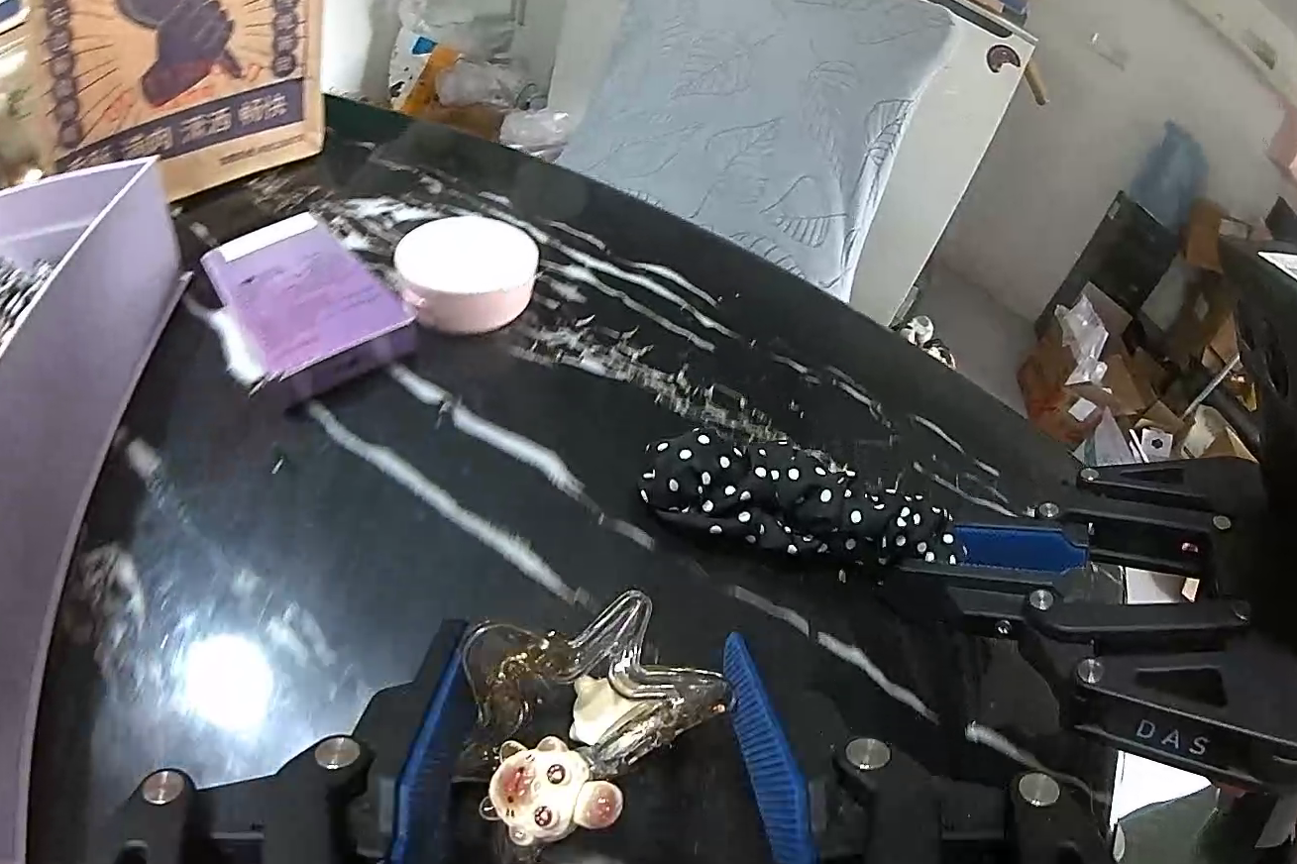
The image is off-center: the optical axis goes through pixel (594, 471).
**Question:** What is the 3D position of the black polka-dot scrunchie relative to the camera, given as x, y, z in m with axes x right, y down, z forward?
**Answer:** (0.048, 0.004, 0.157)

**Question:** Give the 3D coordinates of the small pale animal charm relative to the camera origin, in m, with the axis convention x right, y down, z forward.
**Answer:** (-0.007, 0.051, 0.092)

